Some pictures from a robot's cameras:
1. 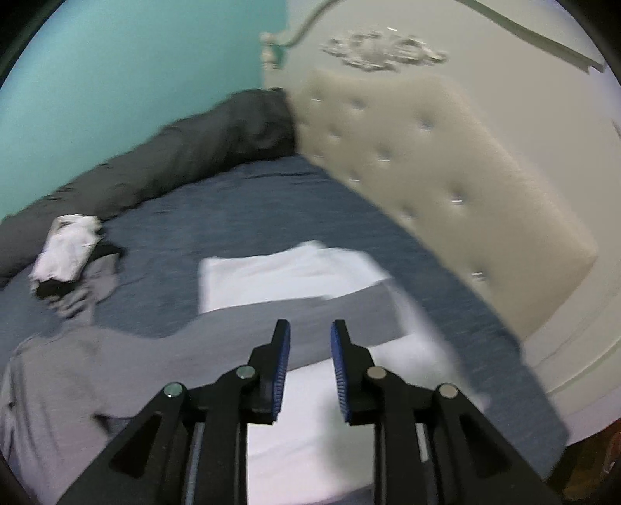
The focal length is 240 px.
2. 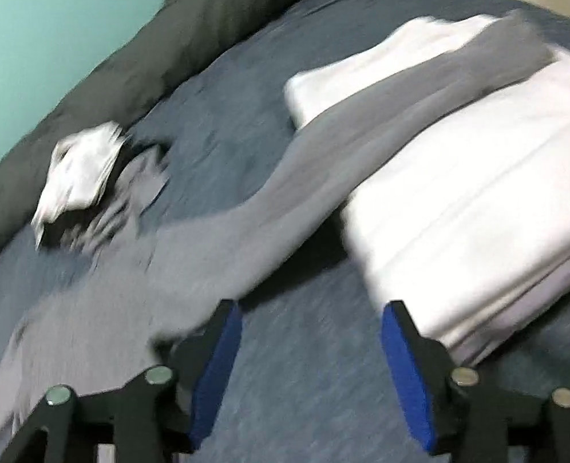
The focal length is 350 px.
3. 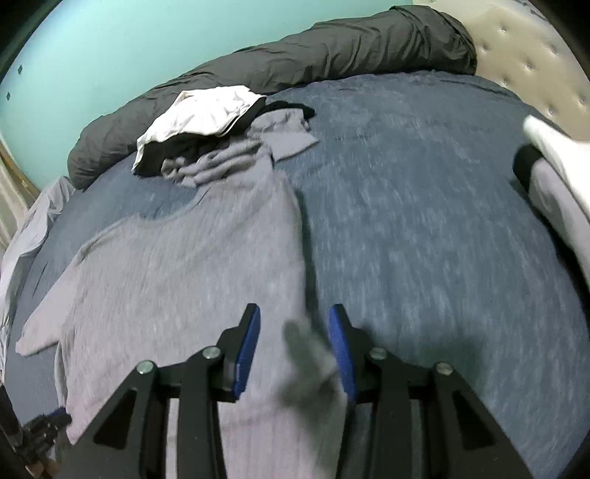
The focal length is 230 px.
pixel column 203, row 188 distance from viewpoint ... 29.4 cm
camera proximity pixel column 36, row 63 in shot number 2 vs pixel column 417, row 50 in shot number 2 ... pixel column 417, row 50 in shot number 2
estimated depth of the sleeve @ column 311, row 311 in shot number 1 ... 25.3 cm
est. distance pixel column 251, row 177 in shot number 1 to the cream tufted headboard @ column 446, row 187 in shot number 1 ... 59.2 cm
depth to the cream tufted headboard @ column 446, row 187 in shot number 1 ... 33.3 cm
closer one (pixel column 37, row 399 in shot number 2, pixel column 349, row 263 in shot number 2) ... pixel column 349, row 263 in shot number 2
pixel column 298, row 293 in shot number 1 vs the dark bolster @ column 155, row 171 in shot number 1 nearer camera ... pixel column 298, row 293 in shot number 1
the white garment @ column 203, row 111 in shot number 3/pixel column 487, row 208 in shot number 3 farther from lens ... the white garment @ column 203, row 111 in shot number 3
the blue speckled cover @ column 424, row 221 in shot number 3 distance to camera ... 19.5 cm
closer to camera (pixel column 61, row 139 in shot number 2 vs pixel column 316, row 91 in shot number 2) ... pixel column 316, row 91 in shot number 2
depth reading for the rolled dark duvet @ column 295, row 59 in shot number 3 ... 48.5 cm
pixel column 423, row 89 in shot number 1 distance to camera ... 27.7 cm
